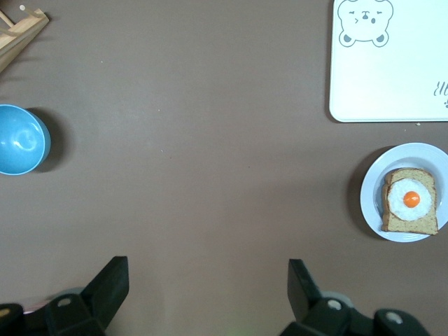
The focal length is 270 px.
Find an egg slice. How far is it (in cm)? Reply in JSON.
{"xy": [409, 201], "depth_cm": 56.9}
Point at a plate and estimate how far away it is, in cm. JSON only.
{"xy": [425, 157], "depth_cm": 57.1}
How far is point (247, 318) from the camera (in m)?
0.647
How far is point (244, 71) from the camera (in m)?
0.563
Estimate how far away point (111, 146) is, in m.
0.575
